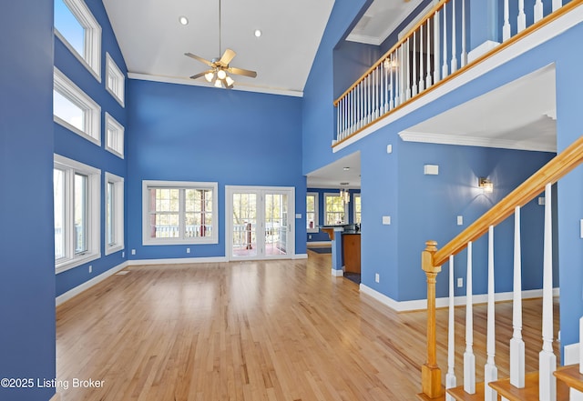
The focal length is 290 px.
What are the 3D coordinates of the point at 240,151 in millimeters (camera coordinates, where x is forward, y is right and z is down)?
(8023, -1436, -1372)

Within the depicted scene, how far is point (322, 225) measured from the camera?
12203mm

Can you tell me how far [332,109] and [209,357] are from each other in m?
5.14

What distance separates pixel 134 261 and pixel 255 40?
6196 mm

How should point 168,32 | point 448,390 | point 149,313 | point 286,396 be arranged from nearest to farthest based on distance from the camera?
1. point 448,390
2. point 286,396
3. point 149,313
4. point 168,32

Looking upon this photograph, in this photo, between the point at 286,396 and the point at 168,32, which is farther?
the point at 168,32

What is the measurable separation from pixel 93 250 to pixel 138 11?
16.2 ft

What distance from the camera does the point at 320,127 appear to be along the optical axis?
22.7ft

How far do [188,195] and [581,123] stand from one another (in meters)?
7.55

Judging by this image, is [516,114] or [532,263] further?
[532,263]

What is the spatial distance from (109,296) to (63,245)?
3.61 feet

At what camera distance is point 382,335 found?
3.10 meters

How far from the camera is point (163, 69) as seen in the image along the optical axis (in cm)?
730

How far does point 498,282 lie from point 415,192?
75.6 inches

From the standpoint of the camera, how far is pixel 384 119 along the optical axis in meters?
4.13

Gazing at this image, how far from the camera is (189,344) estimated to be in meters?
2.93

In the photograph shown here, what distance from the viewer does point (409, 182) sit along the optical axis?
3.94 meters

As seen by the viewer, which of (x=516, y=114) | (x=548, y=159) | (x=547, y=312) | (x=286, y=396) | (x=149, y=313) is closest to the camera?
(x=547, y=312)

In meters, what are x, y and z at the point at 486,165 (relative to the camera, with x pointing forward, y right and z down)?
(4.23, 2.87, -0.52)

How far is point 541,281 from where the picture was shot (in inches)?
173

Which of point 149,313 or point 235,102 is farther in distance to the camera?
point 235,102

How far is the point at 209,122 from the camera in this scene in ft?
25.8

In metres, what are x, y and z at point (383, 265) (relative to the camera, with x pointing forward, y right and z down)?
(4.22, 1.36, 0.96)
